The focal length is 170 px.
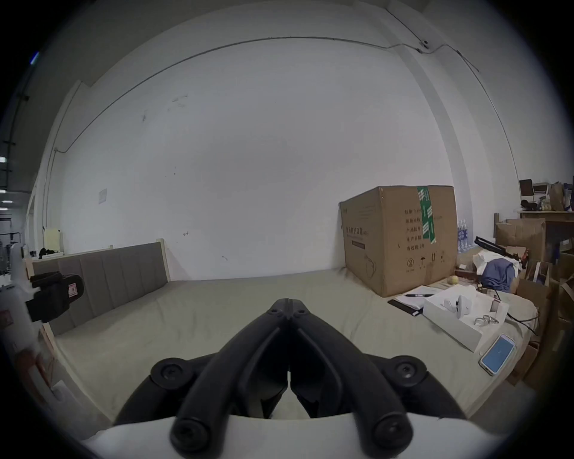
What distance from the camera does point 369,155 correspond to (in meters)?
1.23

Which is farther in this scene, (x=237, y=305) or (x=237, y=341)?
(x=237, y=305)

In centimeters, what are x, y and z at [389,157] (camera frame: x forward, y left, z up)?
(122.5, -90.2, 62.8)

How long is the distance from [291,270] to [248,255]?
0.34 m

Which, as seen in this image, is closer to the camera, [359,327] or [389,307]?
[359,327]

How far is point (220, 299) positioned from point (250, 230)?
57.1 centimetres

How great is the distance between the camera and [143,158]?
1229mm

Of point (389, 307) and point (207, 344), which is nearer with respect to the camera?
point (207, 344)

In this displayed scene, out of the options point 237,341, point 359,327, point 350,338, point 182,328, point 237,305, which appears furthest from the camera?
point 237,305

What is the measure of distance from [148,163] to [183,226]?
80.2 cm

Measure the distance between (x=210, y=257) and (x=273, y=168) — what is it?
858 mm

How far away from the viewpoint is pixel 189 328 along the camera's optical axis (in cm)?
52.8

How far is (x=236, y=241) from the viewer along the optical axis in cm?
125.8

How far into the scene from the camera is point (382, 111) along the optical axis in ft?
3.96

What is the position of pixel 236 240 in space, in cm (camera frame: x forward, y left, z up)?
(125.8, 38.4, -8.3)

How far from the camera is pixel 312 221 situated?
1.25 m

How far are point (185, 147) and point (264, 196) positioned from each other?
89.4cm

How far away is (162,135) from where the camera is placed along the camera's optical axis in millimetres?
1227

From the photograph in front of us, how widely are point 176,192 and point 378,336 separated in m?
1.62

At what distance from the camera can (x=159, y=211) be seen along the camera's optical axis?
125.1 cm

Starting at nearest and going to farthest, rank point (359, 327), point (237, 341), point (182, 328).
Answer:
point (237, 341) < point (359, 327) < point (182, 328)

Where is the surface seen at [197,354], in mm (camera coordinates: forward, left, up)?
(382, 273, -384)

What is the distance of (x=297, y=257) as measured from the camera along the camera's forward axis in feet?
4.13
